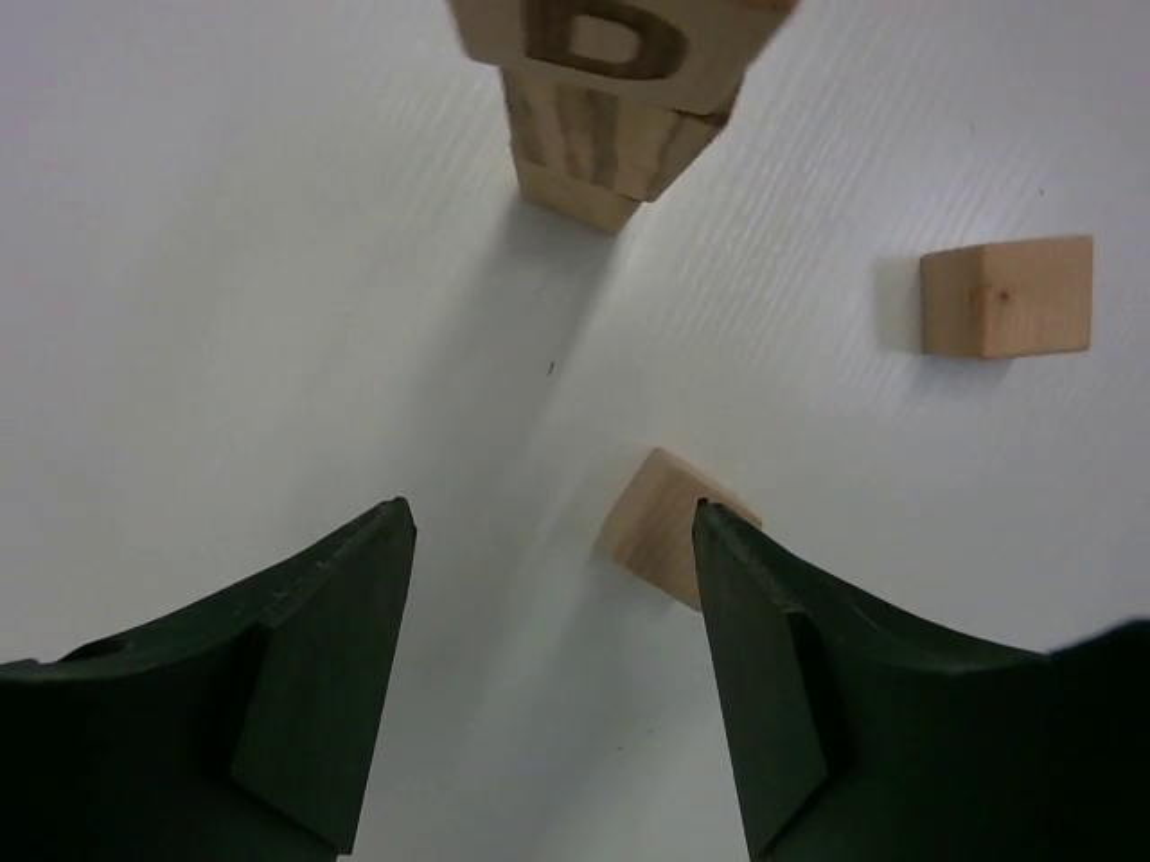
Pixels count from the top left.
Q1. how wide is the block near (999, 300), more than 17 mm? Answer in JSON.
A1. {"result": true}

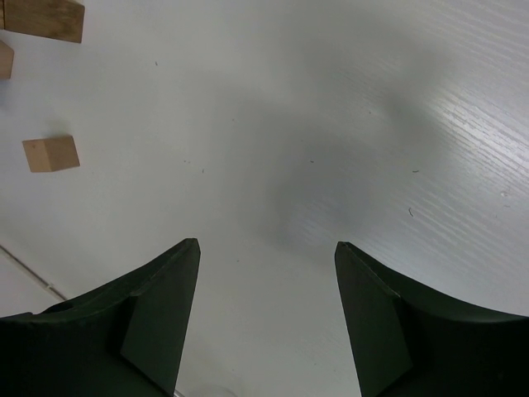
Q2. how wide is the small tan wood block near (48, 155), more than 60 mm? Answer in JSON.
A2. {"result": false}

